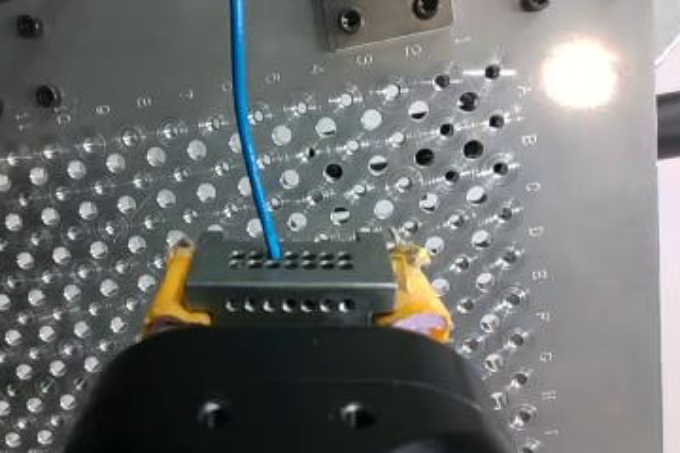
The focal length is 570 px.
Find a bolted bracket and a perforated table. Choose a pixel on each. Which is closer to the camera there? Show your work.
Bolted bracket: pixel (386, 19), depth ≈ 25.4 cm
Perforated table: pixel (33, 284), depth ≈ 31.1 cm
Depths: 25.4 < 31.1
Answer: bolted bracket
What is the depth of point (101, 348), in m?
0.312
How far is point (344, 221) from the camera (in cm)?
28.1
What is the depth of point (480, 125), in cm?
26.0
